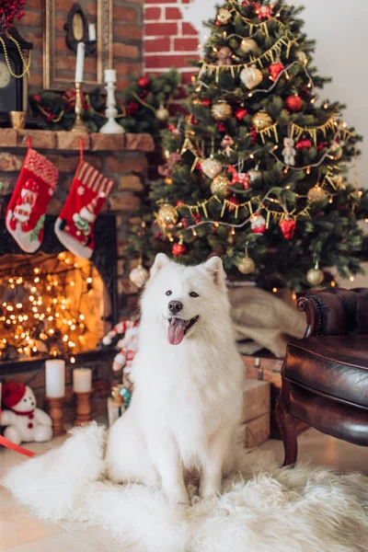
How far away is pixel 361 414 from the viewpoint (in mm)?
2477

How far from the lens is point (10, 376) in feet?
11.9

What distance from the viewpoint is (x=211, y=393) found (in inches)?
98.4

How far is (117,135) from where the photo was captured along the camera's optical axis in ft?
12.7

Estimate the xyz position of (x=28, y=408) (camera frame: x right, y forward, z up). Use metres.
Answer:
(-0.79, 3.51, -0.68)

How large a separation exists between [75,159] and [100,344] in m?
1.06

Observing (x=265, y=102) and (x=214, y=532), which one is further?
(x=265, y=102)

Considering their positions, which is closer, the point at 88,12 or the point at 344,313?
the point at 344,313

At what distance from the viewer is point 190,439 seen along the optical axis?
2490 millimetres

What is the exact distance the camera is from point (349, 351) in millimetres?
2527

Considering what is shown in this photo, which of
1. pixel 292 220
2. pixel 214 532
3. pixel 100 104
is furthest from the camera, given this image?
pixel 100 104

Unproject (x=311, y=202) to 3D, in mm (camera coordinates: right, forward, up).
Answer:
(654, 3547, 376)

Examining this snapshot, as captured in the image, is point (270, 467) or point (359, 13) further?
point (359, 13)

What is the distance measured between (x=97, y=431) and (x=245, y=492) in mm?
746

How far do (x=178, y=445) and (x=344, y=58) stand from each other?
9.27ft

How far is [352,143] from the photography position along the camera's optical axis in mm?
3846

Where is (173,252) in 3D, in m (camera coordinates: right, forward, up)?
(-0.06, 3.69, 0.13)

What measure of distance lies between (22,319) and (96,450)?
115 centimetres

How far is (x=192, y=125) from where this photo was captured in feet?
12.1

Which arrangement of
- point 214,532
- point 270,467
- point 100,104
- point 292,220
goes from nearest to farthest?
point 214,532 < point 270,467 < point 292,220 < point 100,104

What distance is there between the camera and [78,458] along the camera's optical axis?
2801 millimetres

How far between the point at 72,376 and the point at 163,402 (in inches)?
58.8

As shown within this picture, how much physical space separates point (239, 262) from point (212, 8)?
1.80 metres
